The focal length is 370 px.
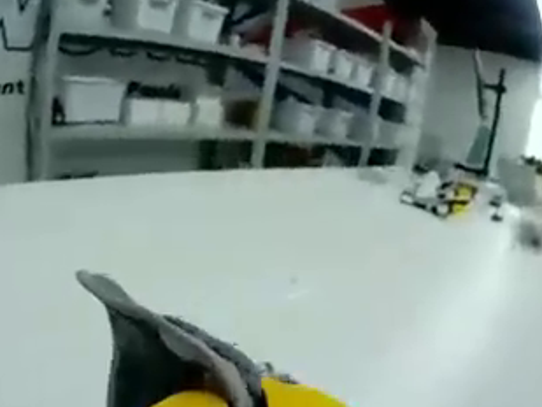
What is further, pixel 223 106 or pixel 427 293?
pixel 223 106

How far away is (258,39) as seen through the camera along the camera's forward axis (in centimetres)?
299.8

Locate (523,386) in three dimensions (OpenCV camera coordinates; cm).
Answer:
(32.9, 22.5, 35.1)

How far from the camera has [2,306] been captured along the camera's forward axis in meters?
0.335

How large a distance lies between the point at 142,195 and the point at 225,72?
95.22 inches

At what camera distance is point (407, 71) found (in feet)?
15.087

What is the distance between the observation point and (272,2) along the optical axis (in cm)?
273.2

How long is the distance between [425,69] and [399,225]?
185.18 inches

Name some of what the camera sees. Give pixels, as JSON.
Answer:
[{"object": "grey towel", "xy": [172, 351]}]

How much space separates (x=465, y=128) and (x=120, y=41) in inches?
194.99

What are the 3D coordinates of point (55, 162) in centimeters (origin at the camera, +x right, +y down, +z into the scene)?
(-143.0, -29.0, 218.1)

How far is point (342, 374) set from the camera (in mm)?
358

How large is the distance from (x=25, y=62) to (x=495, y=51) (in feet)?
19.967

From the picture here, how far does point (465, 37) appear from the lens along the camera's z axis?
486.0cm

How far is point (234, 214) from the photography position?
0.775 meters

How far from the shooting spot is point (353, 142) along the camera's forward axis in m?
3.518

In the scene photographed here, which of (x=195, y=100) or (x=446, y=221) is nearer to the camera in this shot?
(x=446, y=221)

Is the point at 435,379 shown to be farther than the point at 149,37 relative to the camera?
No
